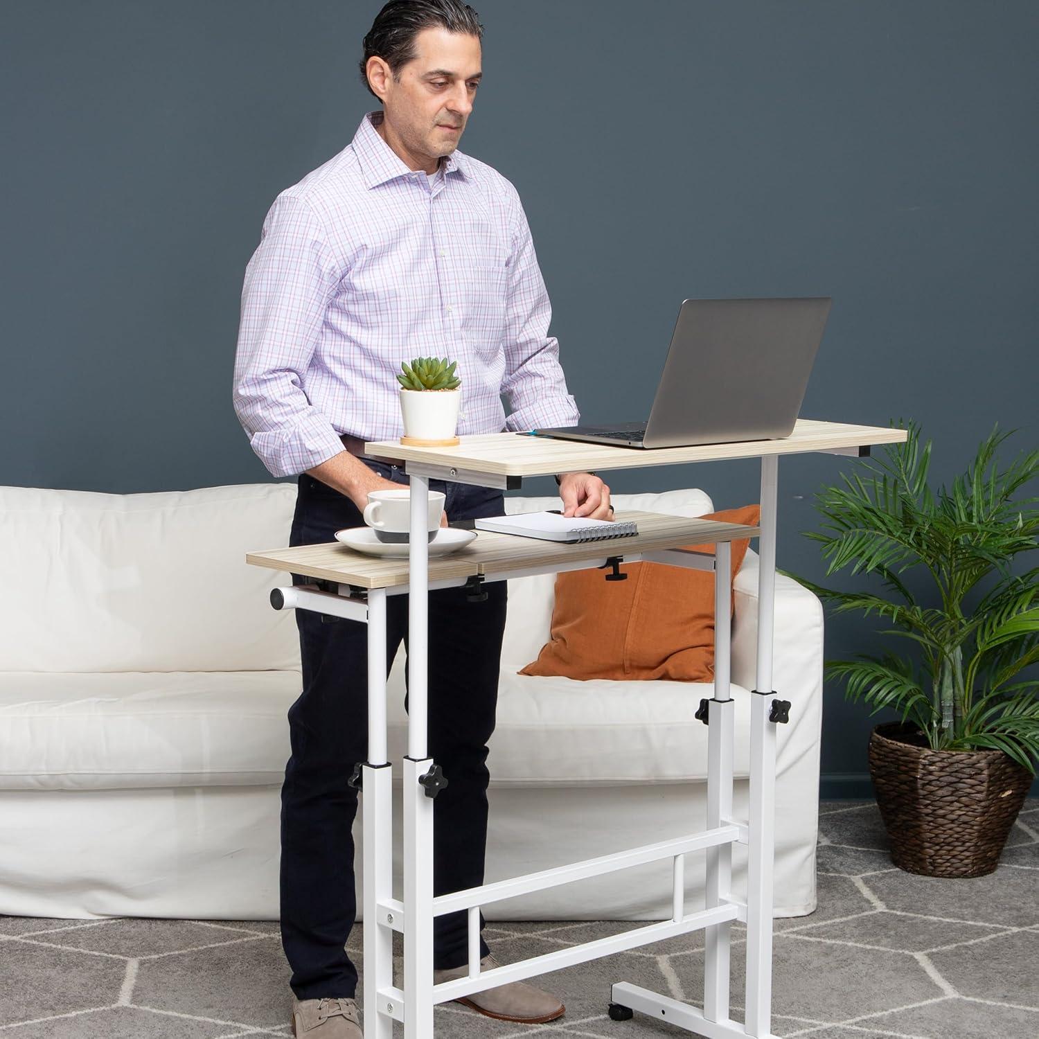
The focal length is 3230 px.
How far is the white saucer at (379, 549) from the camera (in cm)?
497.8
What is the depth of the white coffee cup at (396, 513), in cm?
493.6
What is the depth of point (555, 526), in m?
5.125
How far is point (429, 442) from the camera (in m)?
4.842
